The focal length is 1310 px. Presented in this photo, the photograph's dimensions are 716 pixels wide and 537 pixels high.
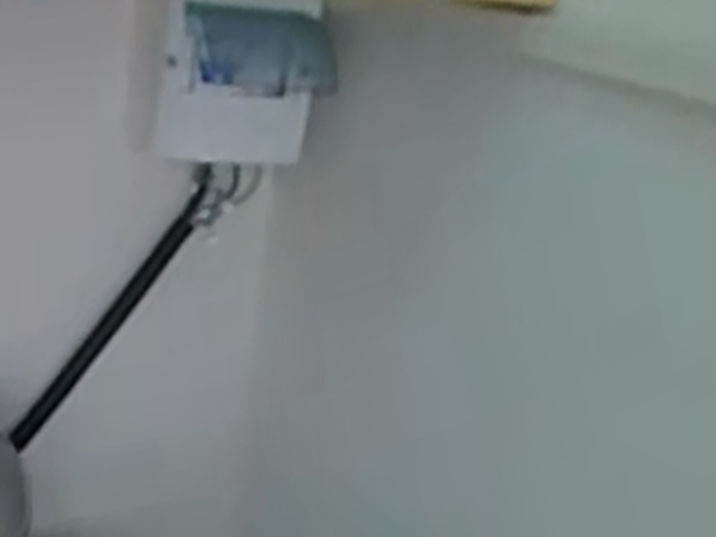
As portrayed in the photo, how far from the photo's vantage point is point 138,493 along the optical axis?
116.7 cm

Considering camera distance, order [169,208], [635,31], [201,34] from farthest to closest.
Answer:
[169,208], [201,34], [635,31]

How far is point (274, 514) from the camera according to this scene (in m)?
1.202

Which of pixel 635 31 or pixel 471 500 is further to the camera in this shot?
pixel 471 500

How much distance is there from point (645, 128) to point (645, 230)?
11.7 centimetres

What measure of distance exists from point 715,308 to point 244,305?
1.240 feet

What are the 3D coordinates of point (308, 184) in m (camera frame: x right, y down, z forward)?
(-0.041, -0.069, 1.076)

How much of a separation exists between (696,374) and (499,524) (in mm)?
234

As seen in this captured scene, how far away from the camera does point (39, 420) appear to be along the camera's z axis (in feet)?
3.534

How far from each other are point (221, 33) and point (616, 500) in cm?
53.4

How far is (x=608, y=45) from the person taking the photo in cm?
88.4

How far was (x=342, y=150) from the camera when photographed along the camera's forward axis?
3.435ft

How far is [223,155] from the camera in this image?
104.5cm

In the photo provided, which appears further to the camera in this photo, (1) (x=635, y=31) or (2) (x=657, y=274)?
(2) (x=657, y=274)

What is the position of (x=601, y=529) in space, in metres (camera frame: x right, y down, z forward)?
(0.213, 0.231, 1.184)

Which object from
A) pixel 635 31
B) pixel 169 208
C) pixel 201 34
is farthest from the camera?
pixel 169 208

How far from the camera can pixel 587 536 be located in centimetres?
119.2

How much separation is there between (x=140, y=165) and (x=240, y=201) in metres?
0.097

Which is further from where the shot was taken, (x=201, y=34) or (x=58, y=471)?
(x=58, y=471)

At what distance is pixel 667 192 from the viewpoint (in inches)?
39.60

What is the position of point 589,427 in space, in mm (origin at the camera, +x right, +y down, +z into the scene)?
(198, 138, 1163)

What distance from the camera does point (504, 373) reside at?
1160 mm

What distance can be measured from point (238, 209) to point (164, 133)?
0.110 m
